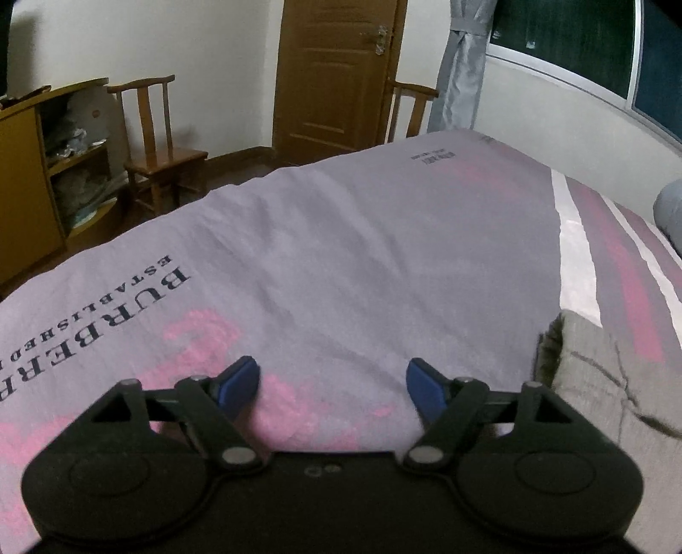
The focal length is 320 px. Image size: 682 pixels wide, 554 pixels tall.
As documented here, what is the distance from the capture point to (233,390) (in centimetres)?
11.0

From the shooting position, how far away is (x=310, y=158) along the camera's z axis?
1911 mm

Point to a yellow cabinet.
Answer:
(39, 171)

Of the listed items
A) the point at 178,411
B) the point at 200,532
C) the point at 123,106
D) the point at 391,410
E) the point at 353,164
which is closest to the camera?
the point at 200,532

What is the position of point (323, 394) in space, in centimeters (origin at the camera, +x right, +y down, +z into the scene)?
(-0.5, 4.9, 14.4)

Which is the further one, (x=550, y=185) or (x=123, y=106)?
(x=123, y=106)

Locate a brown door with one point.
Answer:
(337, 73)

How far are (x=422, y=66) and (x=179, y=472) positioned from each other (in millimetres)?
1765

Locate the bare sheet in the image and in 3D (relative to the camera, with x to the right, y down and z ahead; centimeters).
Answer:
(341,256), at (0.5, -2.5, 23.2)

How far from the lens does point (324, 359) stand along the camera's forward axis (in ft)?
0.523

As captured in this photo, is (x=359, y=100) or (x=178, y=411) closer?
(x=178, y=411)

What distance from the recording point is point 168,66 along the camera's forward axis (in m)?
1.175

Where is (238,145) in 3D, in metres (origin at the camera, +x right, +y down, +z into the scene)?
(-0.639, -0.952, 1.871)

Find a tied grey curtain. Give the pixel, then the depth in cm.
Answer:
[460, 64], 110.6 cm

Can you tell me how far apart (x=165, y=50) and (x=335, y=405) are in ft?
5.991

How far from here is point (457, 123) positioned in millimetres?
1269

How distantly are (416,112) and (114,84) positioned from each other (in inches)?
60.40

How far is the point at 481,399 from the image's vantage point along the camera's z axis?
0.083m

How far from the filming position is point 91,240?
1.098 m

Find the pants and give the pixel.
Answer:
[605,384]

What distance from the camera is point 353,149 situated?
1729 millimetres

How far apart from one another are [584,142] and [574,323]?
1562mm

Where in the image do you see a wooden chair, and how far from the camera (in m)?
[165, 160], 1.187 m
